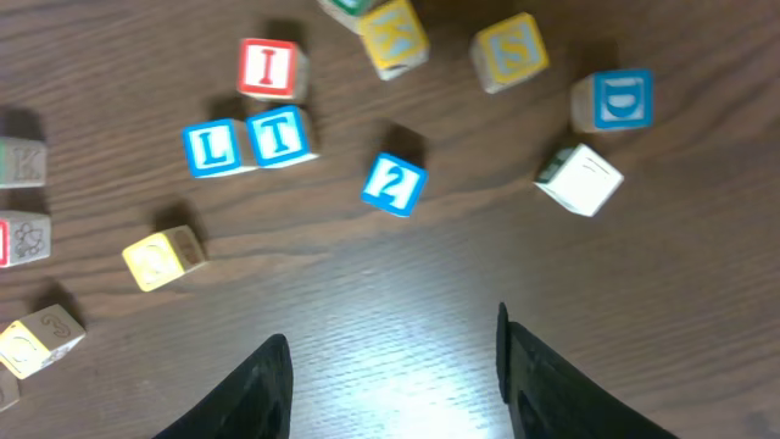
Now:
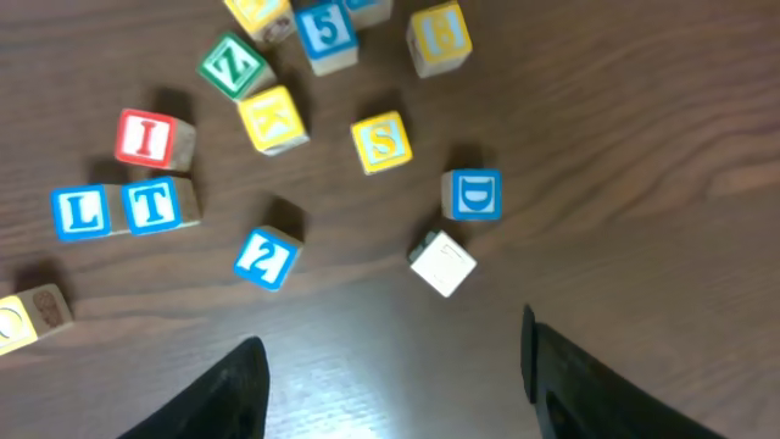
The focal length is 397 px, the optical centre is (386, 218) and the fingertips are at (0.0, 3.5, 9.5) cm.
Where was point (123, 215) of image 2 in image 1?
[250, 148]
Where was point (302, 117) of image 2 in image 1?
[424, 31]
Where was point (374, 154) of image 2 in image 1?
[505, 64]
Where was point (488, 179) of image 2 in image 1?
[635, 81]
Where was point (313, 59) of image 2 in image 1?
out of view
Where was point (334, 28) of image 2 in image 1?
out of view
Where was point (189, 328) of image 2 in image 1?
[314, 264]
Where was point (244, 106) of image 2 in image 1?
[364, 23]
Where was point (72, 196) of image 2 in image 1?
[202, 132]
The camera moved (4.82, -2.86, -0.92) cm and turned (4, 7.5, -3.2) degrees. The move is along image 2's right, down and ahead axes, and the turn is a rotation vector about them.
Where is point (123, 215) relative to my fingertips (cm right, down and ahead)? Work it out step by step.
Match in image 1: (250, 148)
Lens distortion: small
Corrected for the turn = (250, 148) rotated by (-4, -7.5, 3.2) degrees = (194, 164)
Disparity in x = 194 - 123 = 71 px
Pixels from centre = 194 - 386 = -192 px
Depth = (focal length * move right - pixels from centre * move ahead) / disparity = (397 * 4.82 - (-192) * (-0.92)) / 71 = (1913.54 - 176.64) / 71 = 1736.9 / 71 = 24.5 cm
Right of the camera = (x - centre x) * depth / focal length = (123 - 386) * 24.5 / 397 = -16.2 cm
Down from the camera = (y - centre y) * depth / focal length = (215 - 218) * 24.5 / 397 = -0.2 cm
Offset = (right, down, depth) - fingertips = (-16.2, -0.2, 24.5) - (0.0, 3.5, 9.5) = (-16.2, -3.7, 15.0) cm
Between the fingers? no
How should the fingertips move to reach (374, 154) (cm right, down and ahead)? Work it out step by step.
Match in image 1: (505, 64)
Lens distortion: small
Corrected for the turn = (505, 64) rotated by (-4, -7.5, 3.2) degrees = (455, 104)
Disparity in x = 455 - 374 = 81 px
Pixels from centre = 455 - 386 = 69 px
Depth = (focal length * move right - pixels from centre * move ahead) / disparity = (397 * 4.82 - 69 * (-0.92)) / 81 = (1913.54 - (-63.48)) / 81 = 1977.02 / 81 = 24.4 cm
Right of the camera = (x - centre x) * depth / focal length = (374 - 386) * 24.4 / 397 = -0.7 cm
Down from the camera = (y - centre y) * depth / focal length = (154 - 218) * 24.4 / 397 = -3.9 cm
Offset = (right, down, depth) - fingertips = (-0.7, -3.9, 24.4) - (0.0, 3.5, 9.5) = (-0.7, -7.4, 14.9) cm
Between the fingers? no
